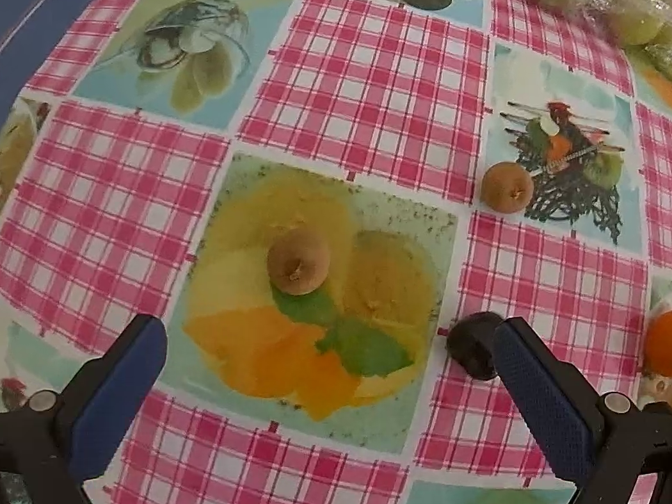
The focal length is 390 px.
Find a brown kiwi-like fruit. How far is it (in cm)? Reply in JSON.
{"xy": [299, 262], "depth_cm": 14.9}
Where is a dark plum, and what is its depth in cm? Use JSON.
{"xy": [473, 344], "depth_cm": 13.9}
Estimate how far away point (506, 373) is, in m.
0.095
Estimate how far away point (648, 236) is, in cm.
17.7
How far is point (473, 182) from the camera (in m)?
0.187
